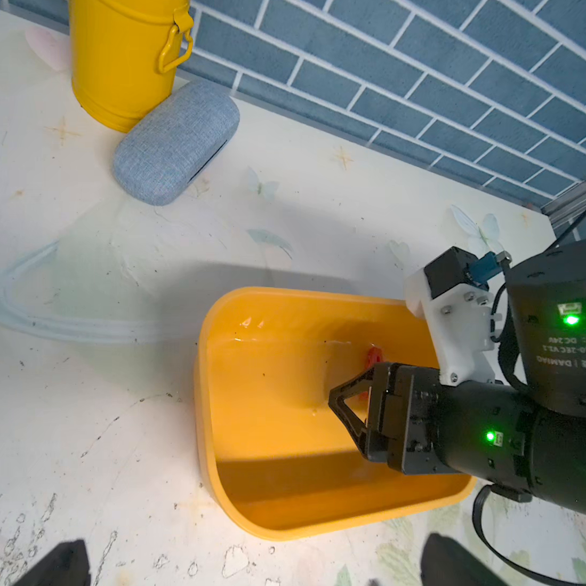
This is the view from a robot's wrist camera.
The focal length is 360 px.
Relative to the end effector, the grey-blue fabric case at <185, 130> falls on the left.
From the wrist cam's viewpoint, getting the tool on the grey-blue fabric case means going up.
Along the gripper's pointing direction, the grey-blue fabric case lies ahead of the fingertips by 31.3 cm.
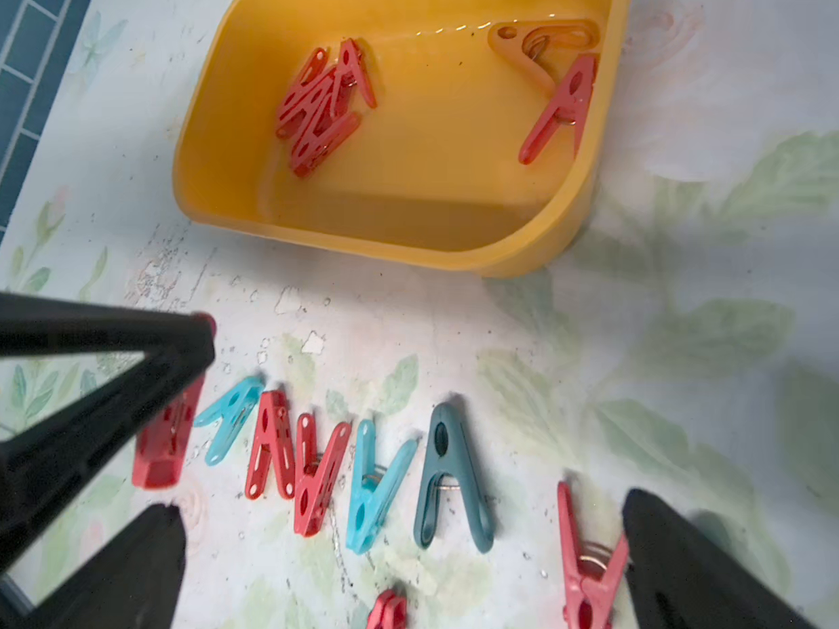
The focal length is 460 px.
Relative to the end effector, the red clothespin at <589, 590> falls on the right.
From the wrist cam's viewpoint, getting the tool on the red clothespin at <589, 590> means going down.
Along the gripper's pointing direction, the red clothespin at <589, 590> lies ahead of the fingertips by 3.8 cm.
